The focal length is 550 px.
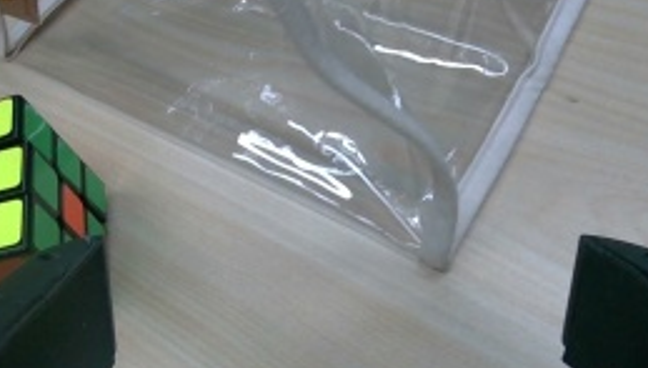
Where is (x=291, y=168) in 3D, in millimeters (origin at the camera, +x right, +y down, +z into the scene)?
(-13, -6, 214)

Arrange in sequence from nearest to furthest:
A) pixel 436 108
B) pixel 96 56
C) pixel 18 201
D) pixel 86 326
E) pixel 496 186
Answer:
pixel 86 326, pixel 18 201, pixel 496 186, pixel 436 108, pixel 96 56

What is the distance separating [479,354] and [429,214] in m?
0.052

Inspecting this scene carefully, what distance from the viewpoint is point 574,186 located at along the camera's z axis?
19.6 centimetres

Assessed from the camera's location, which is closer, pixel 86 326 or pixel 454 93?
pixel 86 326

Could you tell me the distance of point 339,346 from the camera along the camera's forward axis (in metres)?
0.171

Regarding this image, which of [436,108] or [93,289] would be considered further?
[436,108]

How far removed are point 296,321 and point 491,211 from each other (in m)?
0.078

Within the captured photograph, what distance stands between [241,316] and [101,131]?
0.114 metres

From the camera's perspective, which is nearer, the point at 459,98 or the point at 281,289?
the point at 281,289

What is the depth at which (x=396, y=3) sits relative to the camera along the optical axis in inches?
10.36

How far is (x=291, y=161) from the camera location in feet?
0.708

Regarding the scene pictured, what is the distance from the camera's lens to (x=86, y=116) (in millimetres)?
244

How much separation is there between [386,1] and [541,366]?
17.8 cm

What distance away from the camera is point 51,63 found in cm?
26.9

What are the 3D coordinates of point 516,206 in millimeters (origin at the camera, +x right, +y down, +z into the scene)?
(67, 8, 194)

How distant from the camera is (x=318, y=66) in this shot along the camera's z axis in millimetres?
245

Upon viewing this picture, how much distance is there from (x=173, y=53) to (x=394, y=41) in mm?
104

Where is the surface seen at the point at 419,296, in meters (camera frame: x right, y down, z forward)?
(0.031, 0.037, 0.178)

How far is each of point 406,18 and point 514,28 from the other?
47 mm

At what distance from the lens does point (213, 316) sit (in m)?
0.181

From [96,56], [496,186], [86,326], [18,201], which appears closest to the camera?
[86,326]

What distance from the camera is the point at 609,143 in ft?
0.672
